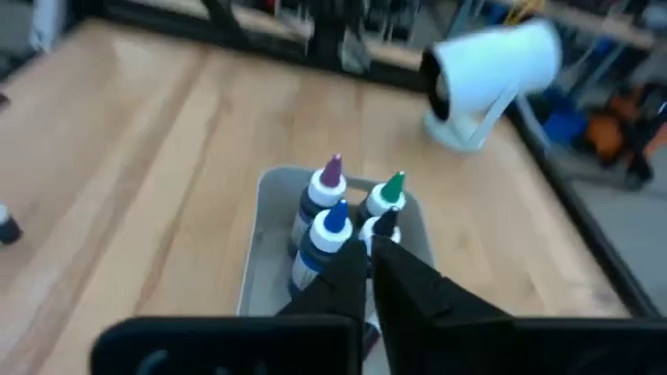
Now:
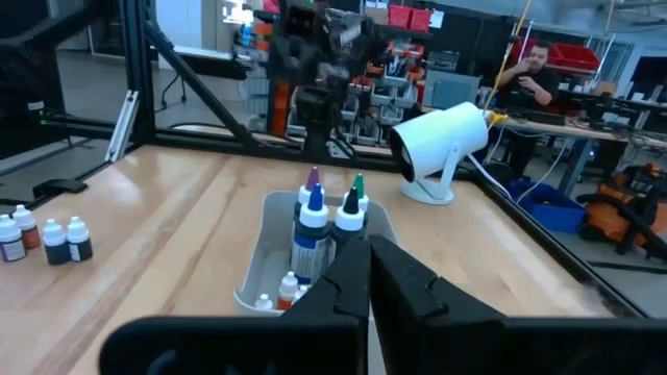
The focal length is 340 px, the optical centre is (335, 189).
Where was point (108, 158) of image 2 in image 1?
[37, 44]
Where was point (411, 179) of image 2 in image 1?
[441, 120]
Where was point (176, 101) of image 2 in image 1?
out of view
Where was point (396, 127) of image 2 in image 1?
[438, 47]
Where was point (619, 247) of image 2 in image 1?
[605, 161]
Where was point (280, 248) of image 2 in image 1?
[277, 227]
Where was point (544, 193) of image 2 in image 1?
[552, 97]
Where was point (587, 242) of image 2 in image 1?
[577, 153]
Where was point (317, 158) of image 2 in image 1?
[324, 67]
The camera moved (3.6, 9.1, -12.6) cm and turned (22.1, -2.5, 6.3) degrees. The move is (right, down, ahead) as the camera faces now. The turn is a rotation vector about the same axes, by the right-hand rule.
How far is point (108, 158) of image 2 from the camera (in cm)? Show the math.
Same point in image 1: (37, 44)
Lens distortion: small
With the camera's turn undone = (37, 44) rotated by (-22.1, 2.5, -6.3) degrees = (74, 214)
Parallax in y = 214 - 158 = 56 px
Pixels from centre = 214 - 189 = 25 px
Depth = (focal length * move down - pixels from centre * move ahead) / parallax = (340 * 9.1 - 25 * (-12.6)) / 56 = (3094 - (-315)) / 56 = 3409 / 56 = 60.9 cm
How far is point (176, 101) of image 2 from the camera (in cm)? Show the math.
Same point in image 1: out of view, so can't triangulate
Depth ~ 365.0 cm
